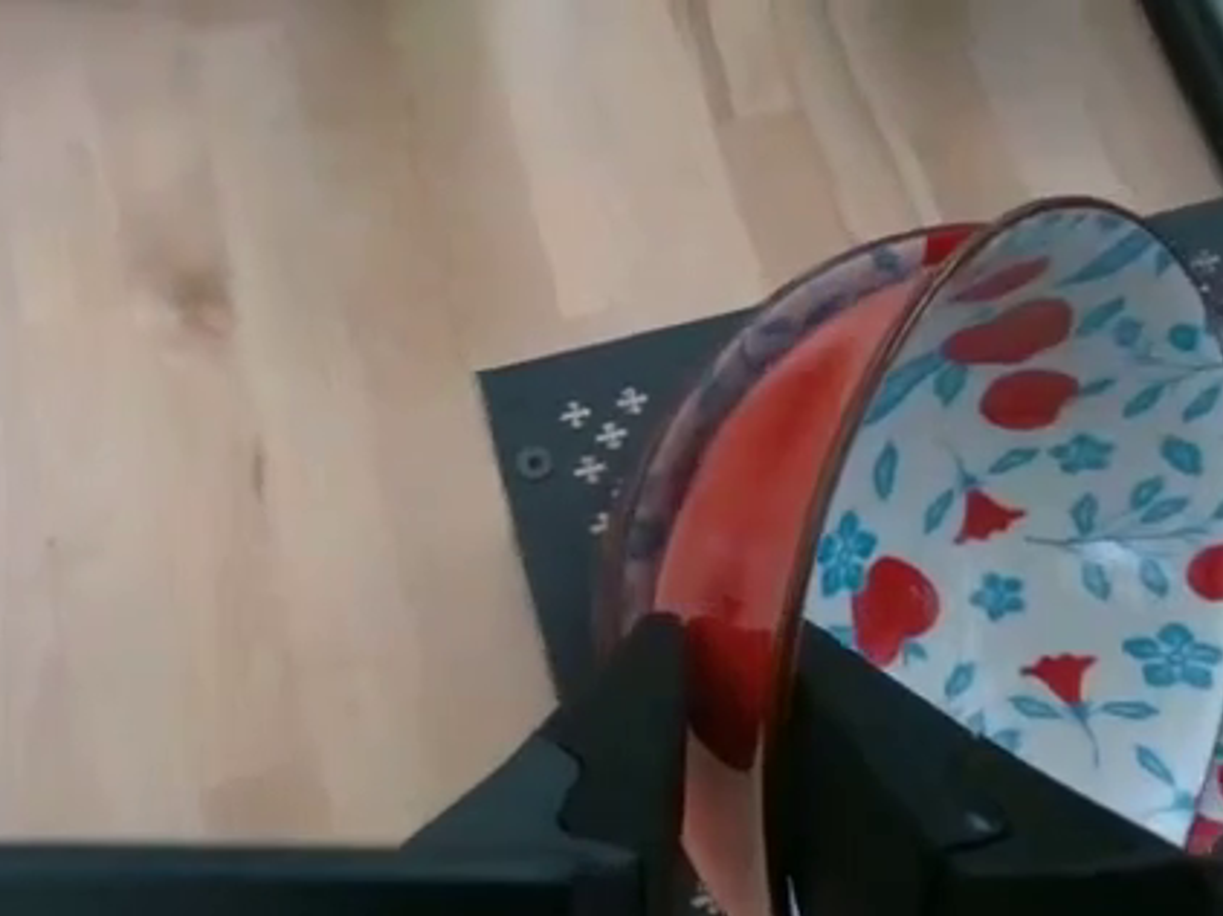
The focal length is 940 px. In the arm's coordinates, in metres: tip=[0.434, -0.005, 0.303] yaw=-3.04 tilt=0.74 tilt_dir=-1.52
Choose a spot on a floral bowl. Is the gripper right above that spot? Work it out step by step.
Floral bowl: pixel (1062, 497)
Spot straight below the gripper: (716, 679)
Error right in the picture ≈ 0.070 m
Error up in the picture ≈ 0.042 m
Picture right, in the arm's axes = (cos(yaw), sin(yaw)) = (cos(-3.04), sin(-3.04)) = (-0.995, -0.101)
Picture up, in the arm's axes = (-sin(yaw), cos(yaw)) = (0.101, -0.995)
Move = error right · picture right + error up · picture up = 0.070 · (-0.995, -0.101) + 0.042 · (0.101, -0.995) = (-0.065, -0.049) m
New position = tip + move = (0.434, -0.005) + (-0.065, -0.049) = (0.369, -0.054) m
Distance to move = √((-0.065)² + (-0.049)²) = 0.081 m
Lined up (within 0.02 m)? 0.081 ≥ 0.02, so no
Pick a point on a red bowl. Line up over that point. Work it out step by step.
Red bowl: pixel (725, 552)
Spot straight below the gripper: (716, 679)
Error right in the picture ≈ 0.000 m
Error up in the picture ≈ 0.012 m
Picture right, in the arm's axes = (cos(yaw), sin(yaw)) = (cos(-3.04), sin(-3.04)) = (-0.995, -0.101)
Picture up, in the arm's axes = (-sin(yaw), cos(yaw)) = (0.101, -0.995)
Move = error right · picture right + error up · picture up = 0.000 · (-0.995, -0.101) + 0.012 · (0.101, -0.995) = (0.001, -0.012) m
New position = tip + move = (0.434, -0.005) + (0.001, -0.012) = (0.435, -0.017) m
Distance to move = √(0.001² + (-0.012)²) = 0.012 m
Lined up already (within 0.02 m)? 0.012 < 0.02, so yes
